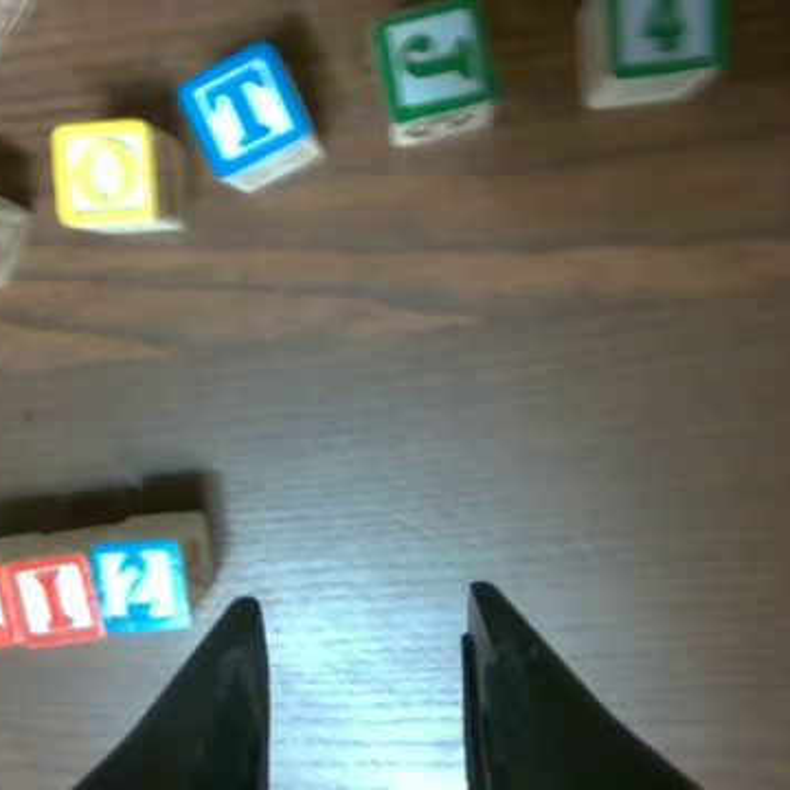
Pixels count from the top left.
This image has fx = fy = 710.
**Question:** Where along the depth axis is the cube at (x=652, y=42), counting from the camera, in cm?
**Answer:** 19.1 centimetres

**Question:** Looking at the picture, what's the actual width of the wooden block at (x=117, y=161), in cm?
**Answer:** 3.9 centimetres

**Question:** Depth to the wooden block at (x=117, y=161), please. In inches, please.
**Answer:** 8.3 inches

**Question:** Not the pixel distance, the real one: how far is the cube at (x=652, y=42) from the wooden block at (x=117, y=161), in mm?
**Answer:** 155 millimetres

